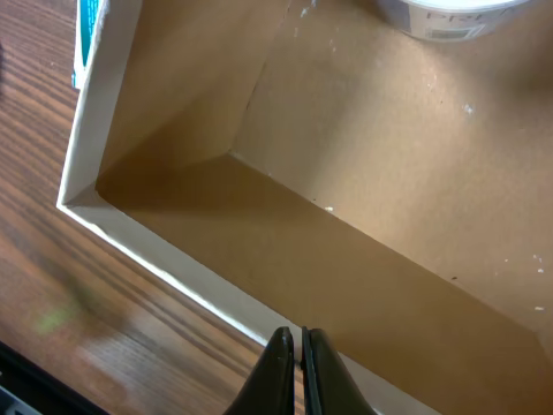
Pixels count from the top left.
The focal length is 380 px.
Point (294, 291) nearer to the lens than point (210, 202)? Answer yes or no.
Yes.

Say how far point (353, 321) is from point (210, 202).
7.0 cm.

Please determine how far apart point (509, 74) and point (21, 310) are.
36.0 cm.

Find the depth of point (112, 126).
10.8 cm.

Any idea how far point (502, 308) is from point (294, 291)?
11.8 cm.

